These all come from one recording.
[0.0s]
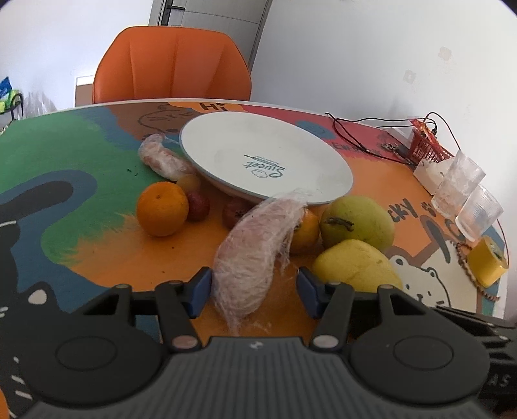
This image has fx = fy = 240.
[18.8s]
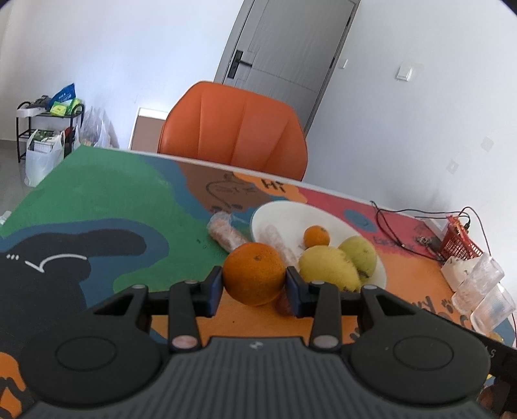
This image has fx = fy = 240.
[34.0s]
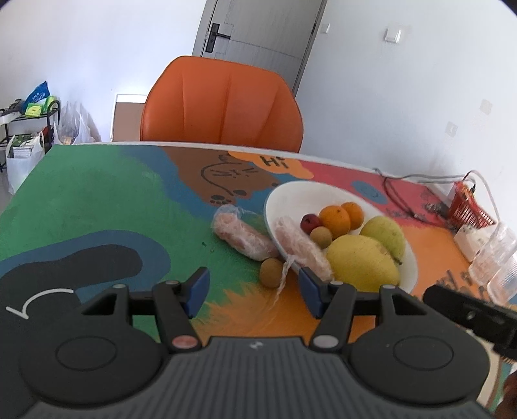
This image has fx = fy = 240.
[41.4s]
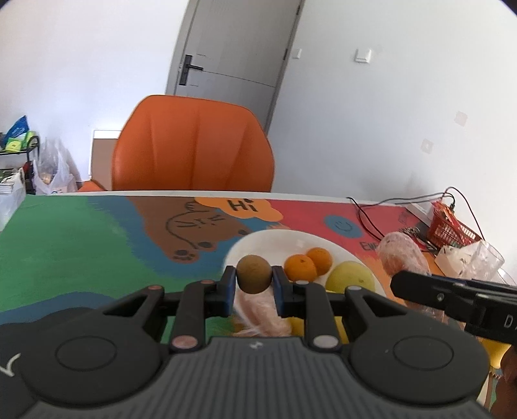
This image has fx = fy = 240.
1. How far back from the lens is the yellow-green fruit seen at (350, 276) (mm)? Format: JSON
{"estimate_mm": 242}
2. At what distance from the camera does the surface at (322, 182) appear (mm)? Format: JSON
{"estimate_mm": 1351}
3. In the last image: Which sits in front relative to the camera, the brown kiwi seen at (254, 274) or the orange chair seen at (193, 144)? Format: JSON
{"estimate": "brown kiwi"}
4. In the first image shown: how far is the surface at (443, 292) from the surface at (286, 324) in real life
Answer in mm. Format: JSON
{"estimate_mm": 220}
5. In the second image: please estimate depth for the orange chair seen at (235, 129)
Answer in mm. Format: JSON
{"estimate_mm": 753}
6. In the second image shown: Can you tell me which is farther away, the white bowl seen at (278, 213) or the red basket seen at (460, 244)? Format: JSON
{"estimate": "red basket"}
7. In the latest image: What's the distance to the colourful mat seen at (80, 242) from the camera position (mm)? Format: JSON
{"estimate_mm": 258}
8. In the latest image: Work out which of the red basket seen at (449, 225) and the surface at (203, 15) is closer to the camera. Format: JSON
{"estimate": "red basket seen at (449, 225)"}
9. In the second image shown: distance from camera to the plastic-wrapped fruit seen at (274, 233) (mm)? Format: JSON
{"estimate_mm": 297}
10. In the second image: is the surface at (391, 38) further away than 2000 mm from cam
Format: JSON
{"estimate": false}
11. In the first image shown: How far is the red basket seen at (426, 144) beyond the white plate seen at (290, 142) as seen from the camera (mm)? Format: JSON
{"estimate_mm": 186}
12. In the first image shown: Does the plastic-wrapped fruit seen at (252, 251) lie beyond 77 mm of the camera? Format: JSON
{"estimate": true}
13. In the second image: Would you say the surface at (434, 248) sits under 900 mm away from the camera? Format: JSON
{"estimate": true}
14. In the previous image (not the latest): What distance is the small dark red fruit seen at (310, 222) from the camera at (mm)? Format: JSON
{"estimate_mm": 279}
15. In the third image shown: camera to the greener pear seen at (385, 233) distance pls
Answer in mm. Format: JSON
{"estimate_mm": 238}
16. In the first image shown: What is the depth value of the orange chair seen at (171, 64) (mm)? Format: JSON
{"estimate_mm": 594}
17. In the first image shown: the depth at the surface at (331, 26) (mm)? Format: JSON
{"estimate_mm": 967}
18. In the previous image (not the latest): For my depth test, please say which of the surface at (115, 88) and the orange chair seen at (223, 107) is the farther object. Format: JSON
{"estimate": "surface at (115, 88)"}
